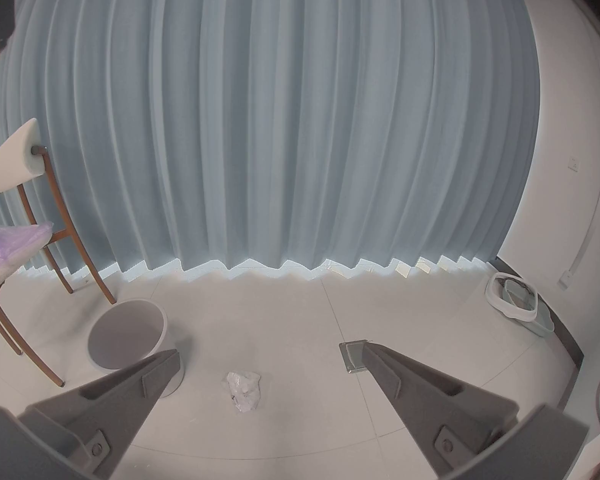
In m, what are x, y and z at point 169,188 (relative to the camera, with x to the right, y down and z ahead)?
(-0.486, -0.205, 0.635)

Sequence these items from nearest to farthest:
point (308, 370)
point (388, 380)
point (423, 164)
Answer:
point (388, 380) → point (308, 370) → point (423, 164)

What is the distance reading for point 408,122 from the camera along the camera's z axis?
67.5 cm

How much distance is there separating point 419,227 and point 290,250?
2.145ft

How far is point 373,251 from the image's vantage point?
980mm

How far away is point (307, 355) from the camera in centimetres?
58.1

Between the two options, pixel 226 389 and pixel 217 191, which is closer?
pixel 226 389

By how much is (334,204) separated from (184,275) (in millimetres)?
772

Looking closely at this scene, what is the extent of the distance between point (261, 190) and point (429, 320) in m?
0.88

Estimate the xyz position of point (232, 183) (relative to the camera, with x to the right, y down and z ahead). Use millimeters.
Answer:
(-257, -221, 725)

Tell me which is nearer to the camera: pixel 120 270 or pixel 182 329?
pixel 182 329

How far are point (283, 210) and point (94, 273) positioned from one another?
822 millimetres

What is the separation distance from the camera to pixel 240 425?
368 mm

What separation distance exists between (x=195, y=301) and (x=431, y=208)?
3.784 ft

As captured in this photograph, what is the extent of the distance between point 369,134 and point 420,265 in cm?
77.5

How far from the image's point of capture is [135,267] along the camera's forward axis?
837mm

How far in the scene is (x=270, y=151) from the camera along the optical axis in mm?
688

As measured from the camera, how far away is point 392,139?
0.71 m

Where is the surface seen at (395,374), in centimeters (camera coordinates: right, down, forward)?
(4.3, 5.6, 7.0)

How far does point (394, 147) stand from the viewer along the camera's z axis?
726 mm

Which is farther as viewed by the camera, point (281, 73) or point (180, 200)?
point (180, 200)

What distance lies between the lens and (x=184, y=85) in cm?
51.9

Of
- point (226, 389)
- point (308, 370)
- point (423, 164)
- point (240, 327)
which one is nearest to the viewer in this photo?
point (226, 389)
